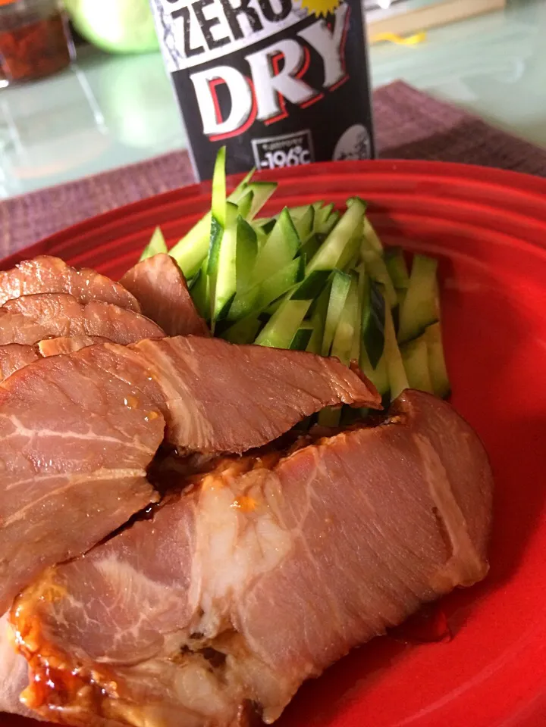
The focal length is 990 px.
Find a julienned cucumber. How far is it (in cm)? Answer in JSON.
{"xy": [313, 285], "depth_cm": 25.7}
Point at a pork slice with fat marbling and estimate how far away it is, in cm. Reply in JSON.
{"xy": [244, 391], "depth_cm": 21.7}
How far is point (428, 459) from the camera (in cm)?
21.6
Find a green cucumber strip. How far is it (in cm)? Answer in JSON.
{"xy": [343, 344], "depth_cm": 25.3}
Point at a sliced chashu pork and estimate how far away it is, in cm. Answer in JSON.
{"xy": [164, 295], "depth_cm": 24.9}
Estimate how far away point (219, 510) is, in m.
0.202
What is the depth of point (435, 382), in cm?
25.3
